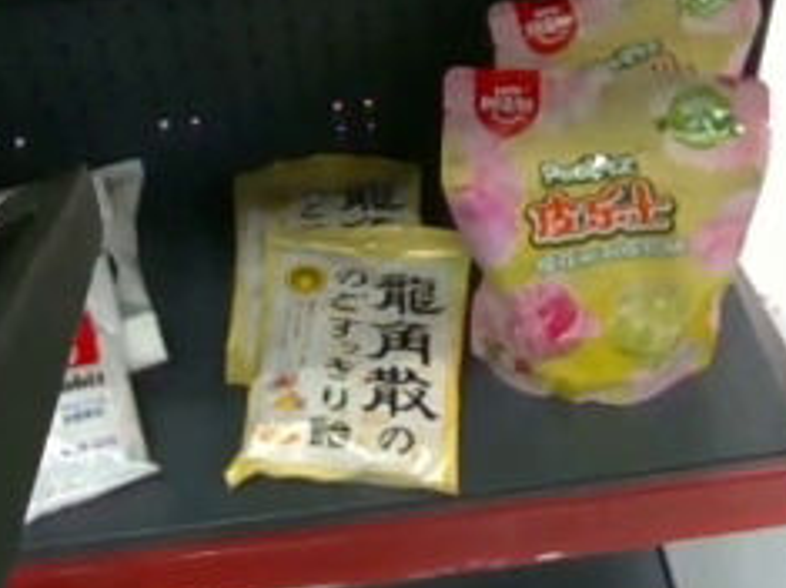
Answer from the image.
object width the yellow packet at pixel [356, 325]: 12.1 cm
